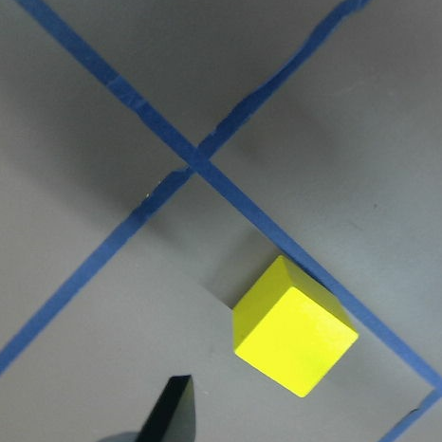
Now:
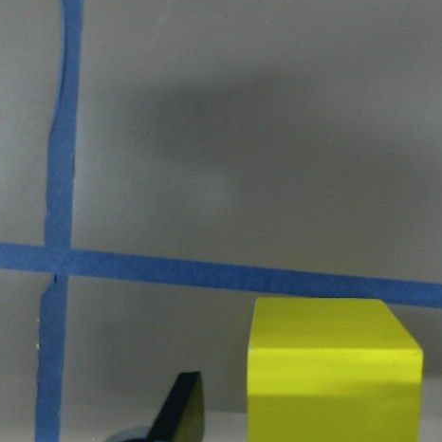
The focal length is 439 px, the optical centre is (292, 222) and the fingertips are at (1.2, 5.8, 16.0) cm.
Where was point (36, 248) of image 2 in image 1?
[190, 146]
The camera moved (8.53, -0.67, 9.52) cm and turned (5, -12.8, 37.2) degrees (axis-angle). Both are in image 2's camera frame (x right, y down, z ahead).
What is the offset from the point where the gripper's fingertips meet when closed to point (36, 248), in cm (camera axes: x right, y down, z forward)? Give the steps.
In image 1: (190, 146)
Lens distortion: small
Corrected for the turn = (190, 146) rotated by (-5, 12.8, -37.2) degrees = (272, 228)
Parallax in x = 272 - 36 = 236 px
Pixels from centre = 272 - 292 = -20 px
Depth = (focal length × move right - pixels from centre × move ahead) / parallax = (439 × 8.53 - (-20) × 9.52) / 236 = (3744.67 - (-190.4)) / 236 = 3935.07 / 236 = 16.7 cm
Right of the camera = (x - centre x) × depth / focal length = (36 - 292) × 16.7 / 439 = -9.7 cm
Down from the camera = (y - centre y) × depth / focal length = (248 - 222) × 16.7 / 439 = 1.0 cm
Offset = (right, down, depth) - fingertips = (-9.7, 1.0, 16.7) - (1.2, 5.8, 16.0) = (-10.9, -4.8, 0.7) cm
Is that point where the fingertips would close? no
